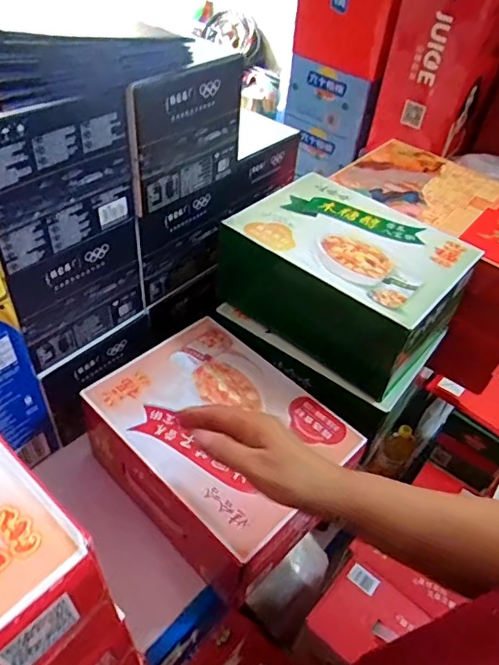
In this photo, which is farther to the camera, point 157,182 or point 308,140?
point 308,140

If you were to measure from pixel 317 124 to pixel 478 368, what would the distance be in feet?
2.394

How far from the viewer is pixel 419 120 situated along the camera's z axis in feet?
3.359

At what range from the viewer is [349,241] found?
642 mm

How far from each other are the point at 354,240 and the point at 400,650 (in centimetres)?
44.8

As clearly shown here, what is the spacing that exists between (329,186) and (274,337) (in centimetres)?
23.8

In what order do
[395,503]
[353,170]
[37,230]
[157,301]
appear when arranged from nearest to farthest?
[395,503]
[37,230]
[157,301]
[353,170]

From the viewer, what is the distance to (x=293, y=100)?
4.124 ft

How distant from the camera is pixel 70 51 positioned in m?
0.427

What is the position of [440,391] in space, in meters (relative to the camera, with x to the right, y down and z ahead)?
(0.426, 0.132, 1.157)

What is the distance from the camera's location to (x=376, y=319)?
22.10 inches

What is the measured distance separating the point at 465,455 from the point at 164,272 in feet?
2.740

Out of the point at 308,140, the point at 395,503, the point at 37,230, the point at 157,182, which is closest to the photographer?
the point at 395,503

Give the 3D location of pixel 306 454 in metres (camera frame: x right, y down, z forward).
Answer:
(0.046, 0.099, 0.420)

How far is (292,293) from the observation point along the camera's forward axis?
63.6cm

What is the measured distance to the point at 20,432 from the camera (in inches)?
23.73

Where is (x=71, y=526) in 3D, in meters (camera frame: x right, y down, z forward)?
(-0.081, 0.088, 0.236)

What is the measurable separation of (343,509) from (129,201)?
0.384 meters

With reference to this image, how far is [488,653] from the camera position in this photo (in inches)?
10.76

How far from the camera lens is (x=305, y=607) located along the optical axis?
3.897ft

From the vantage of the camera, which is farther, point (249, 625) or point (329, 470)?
point (249, 625)

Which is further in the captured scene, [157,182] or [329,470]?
[157,182]

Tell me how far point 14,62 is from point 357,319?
0.405 m
